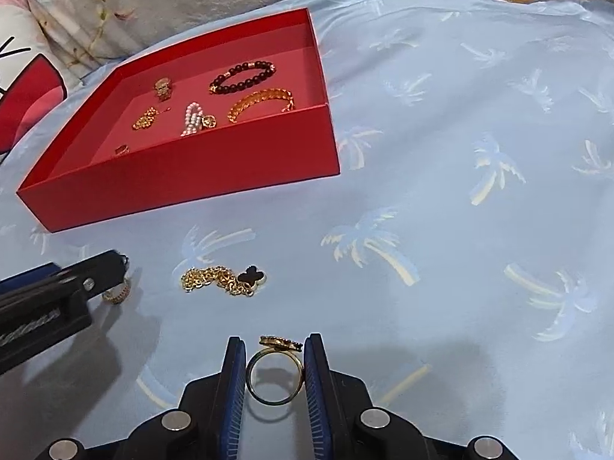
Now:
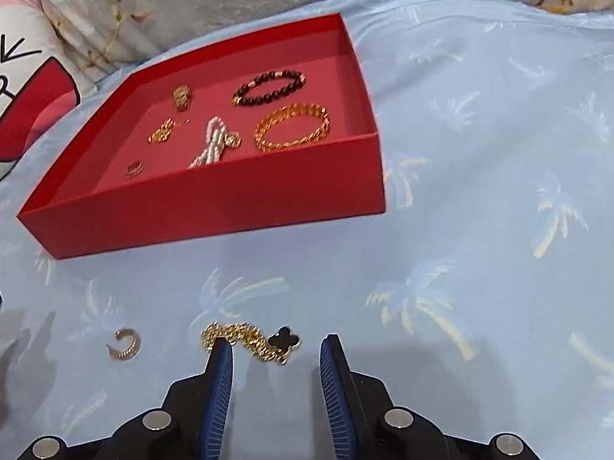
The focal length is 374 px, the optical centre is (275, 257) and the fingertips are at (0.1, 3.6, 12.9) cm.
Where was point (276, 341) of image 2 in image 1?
[244, 278]
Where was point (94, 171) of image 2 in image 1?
[84, 154]
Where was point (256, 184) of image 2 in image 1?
[227, 150]
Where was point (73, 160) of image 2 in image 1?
[65, 144]
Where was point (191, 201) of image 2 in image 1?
[173, 168]
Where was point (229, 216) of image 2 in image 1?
[205, 183]
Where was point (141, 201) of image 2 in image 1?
[130, 170]
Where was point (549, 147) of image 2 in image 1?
[492, 116]
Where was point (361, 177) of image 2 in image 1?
[318, 145]
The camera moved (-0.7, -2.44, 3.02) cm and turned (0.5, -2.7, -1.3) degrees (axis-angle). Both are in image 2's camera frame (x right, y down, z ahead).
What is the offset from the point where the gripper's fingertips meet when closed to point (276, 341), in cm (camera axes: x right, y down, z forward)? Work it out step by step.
Match in image 1: (244, 278)
Lens distortion: small
Without the rotation = (244, 278) rotated by (-0.5, 2.7, 1.3) degrees = (261, 281)
Disparity in y = 281 - 341 = -60 px
Pixels from centre = 281 - 257 = 24 px
Depth = (focal length × move down - pixels from centre × move ahead) / disparity = (374 × (-2.44) - 24 × 3.02) / (-60) = (-912.56 - 72.48) / (-60) = -985.04 / (-60) = 16.4 cm
Right of the camera = (x - centre x) × depth / focal length = (276 - 275) × 16.4 / 374 = 0.0 cm
Down from the camera = (y - centre y) × depth / focal length = (341 - 257) × 16.4 / 374 = 3.7 cm
From the fingertips = (right, down, depth) - fingertips = (0.0, 3.7, 16.4) - (0.1, 3.6, 12.9) = (-0.1, 0.1, 3.5) cm
If I closed now, would that point be between the fingertips? no
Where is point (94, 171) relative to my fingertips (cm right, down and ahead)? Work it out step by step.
Match in image 1: (84, 154)
Lens distortion: too large to triangulate
Estimated depth ≈ 30.2 cm
Right of the camera ≈ -16.3 cm
Down from the camera ≈ -7.8 cm
From the fingertips = (right, down, depth) - fingertips = (-16.3, -7.8, 30.2) - (0.1, 3.6, 12.9) = (-16.4, -11.4, 17.3) cm
If I closed now, would that point be between the fingertips? no
